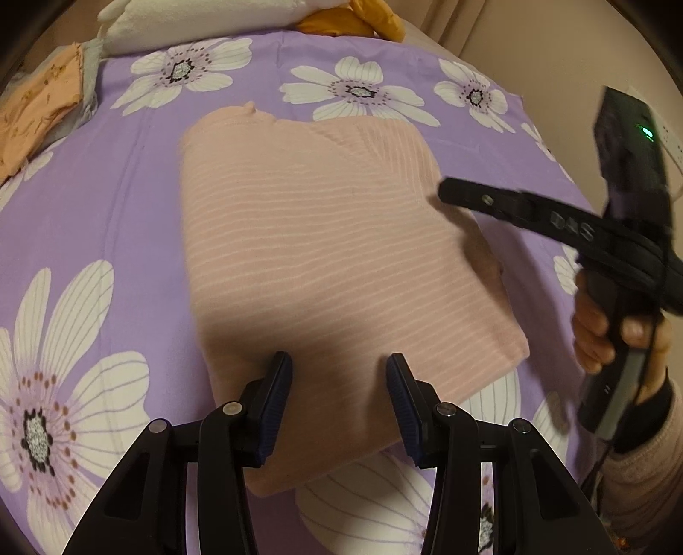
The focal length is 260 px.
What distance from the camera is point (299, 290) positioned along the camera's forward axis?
0.122m

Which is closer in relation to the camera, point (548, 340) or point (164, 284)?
point (164, 284)

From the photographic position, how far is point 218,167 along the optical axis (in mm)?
132

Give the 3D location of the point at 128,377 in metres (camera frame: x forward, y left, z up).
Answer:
(0.105, 0.117, -0.047)

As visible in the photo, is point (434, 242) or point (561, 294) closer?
point (434, 242)

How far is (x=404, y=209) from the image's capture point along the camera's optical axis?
161 millimetres

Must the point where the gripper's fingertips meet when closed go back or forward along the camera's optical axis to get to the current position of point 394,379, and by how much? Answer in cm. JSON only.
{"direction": "back", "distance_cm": 2.9}

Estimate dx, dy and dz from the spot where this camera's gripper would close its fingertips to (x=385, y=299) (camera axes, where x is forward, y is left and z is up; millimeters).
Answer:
(3, -24, 31)

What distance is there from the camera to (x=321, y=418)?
4.18 inches

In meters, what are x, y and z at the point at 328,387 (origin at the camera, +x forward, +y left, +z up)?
(0.112, 0.005, -0.043)

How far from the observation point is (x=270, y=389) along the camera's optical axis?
8.5 centimetres

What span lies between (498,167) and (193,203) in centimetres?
37.6

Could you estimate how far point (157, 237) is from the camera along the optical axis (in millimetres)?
145

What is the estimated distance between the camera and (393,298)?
135mm

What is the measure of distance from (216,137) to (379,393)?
0.186m

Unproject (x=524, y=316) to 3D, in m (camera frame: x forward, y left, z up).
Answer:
(0.182, -0.156, -0.020)

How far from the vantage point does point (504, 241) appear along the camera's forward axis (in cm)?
21.8

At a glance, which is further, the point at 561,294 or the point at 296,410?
the point at 561,294

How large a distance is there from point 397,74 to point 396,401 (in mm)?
527

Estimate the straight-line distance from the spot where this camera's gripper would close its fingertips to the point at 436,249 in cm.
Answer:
8.9

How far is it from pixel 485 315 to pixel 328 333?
98 millimetres

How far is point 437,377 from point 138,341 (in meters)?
0.166

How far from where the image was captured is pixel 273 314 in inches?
4.52

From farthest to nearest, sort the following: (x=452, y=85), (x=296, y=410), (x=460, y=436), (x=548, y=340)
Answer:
(x=452, y=85) → (x=548, y=340) → (x=296, y=410) → (x=460, y=436)

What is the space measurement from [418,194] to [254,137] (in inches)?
4.80

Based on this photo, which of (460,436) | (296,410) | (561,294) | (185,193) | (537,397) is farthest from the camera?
(561,294)

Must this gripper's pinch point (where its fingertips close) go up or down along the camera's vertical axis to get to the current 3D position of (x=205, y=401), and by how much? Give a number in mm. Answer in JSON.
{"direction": "down", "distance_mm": 21}
